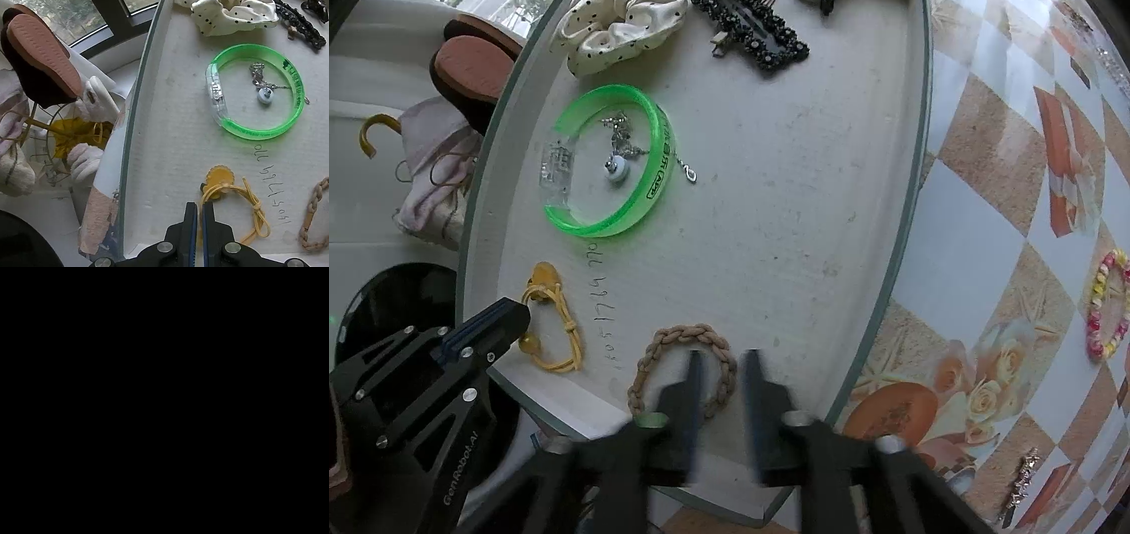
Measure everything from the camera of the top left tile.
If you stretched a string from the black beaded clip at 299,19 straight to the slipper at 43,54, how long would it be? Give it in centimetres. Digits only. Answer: 38.2
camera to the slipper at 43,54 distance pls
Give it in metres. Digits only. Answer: 0.293
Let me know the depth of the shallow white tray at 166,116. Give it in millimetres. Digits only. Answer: 155
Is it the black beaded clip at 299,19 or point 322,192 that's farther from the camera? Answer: black beaded clip at 299,19
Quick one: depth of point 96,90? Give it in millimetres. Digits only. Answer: 584
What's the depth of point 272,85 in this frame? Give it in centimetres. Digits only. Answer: 14.0
